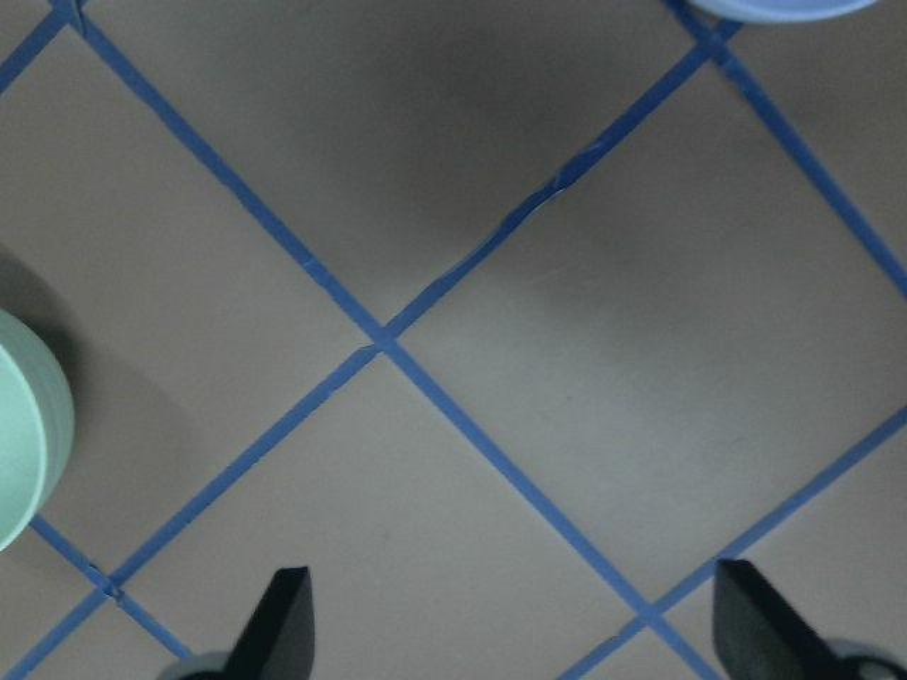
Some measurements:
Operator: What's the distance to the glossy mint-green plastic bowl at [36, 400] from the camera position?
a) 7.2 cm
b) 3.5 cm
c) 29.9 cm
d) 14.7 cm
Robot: c
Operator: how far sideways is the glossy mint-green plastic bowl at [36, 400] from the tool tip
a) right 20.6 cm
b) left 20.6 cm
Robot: b
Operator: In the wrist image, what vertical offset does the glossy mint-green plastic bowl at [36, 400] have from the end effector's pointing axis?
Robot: up 1.6 cm
